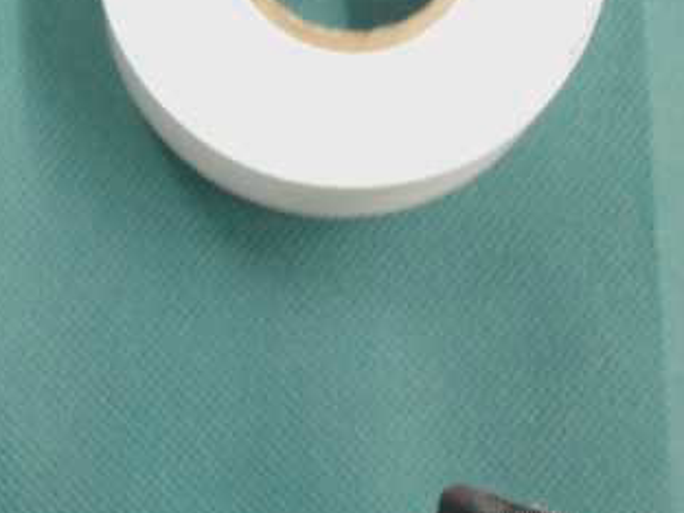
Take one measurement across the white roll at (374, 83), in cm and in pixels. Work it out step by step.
Actual size: about 6.3 cm
Edges: (126, 83), (564, 83)
Size in the image = 564 - 126 = 438 px
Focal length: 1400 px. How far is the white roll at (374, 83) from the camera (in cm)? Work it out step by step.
Distance from the camera = focal length * actual size / size in the image = 1400 * 6.3 / 438 = 20.1 cm
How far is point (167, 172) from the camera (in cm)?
22.0
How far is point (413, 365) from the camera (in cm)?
21.7
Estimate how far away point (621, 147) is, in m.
0.218
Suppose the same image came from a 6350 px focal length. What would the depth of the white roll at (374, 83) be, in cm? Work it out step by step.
Distance from the camera = focal length * actual size / size in the image = 6350 * 6.3 / 438 = 91.3 cm
